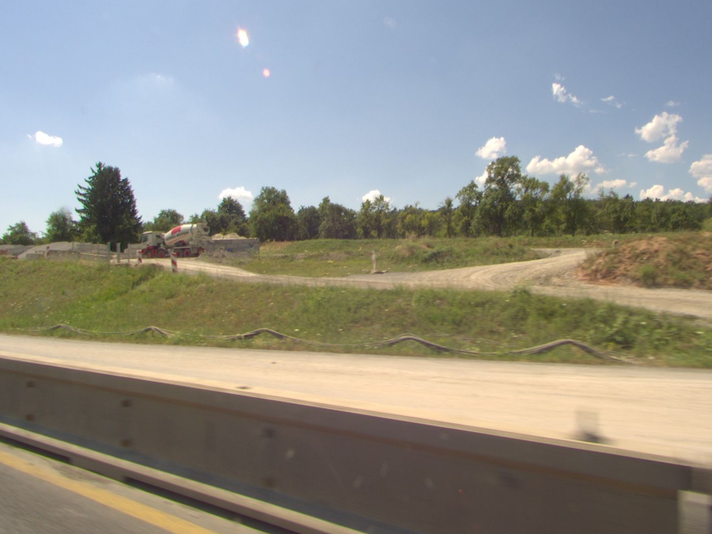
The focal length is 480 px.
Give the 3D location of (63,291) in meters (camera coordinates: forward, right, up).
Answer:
(26.64, -16.15, -1.31)

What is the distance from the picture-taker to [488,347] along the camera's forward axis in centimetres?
1294

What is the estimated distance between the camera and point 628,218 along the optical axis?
212 ft

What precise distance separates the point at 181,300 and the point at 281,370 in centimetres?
1420

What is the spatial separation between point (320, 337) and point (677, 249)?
47.2ft

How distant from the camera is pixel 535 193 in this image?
72895 mm

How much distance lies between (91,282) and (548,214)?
213ft

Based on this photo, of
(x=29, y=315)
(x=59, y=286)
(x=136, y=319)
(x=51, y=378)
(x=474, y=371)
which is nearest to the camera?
(x=51, y=378)

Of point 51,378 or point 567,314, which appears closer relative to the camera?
point 51,378

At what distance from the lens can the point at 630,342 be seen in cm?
1196

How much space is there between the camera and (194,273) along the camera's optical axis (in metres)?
26.6

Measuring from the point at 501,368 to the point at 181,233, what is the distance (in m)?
51.6

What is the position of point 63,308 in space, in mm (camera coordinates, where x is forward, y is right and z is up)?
(24062, -14610, -2026)

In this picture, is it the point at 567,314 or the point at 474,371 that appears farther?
the point at 567,314

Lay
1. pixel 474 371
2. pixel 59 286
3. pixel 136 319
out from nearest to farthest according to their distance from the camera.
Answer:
pixel 474 371
pixel 136 319
pixel 59 286

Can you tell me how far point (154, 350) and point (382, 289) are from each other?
32.6ft

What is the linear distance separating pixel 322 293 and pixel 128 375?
394 inches

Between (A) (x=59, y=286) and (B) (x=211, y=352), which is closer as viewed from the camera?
(B) (x=211, y=352)

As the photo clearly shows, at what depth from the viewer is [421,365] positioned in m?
9.32

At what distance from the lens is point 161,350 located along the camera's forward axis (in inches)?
465

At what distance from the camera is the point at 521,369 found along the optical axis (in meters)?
8.91

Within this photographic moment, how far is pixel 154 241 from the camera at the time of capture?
5677 cm

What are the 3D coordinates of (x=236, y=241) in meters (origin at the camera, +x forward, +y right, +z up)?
(68.20, -16.82, 3.38)
